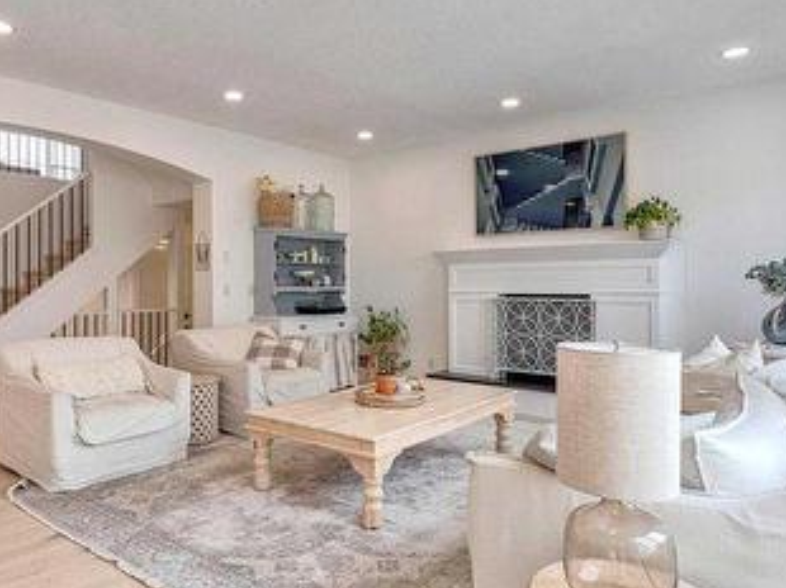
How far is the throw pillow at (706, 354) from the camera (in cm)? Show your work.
Edge pixels: (684, 368), (721, 338)
Real size: about 20.9 cm
Size in the image = sqrt((721 - 684)^2 + (368 - 338)^2) = 48 px
Focal length: about 590 px
Depth = focal length * real size / size in the image = 590 * 20.9 / 48 = 256.9 cm
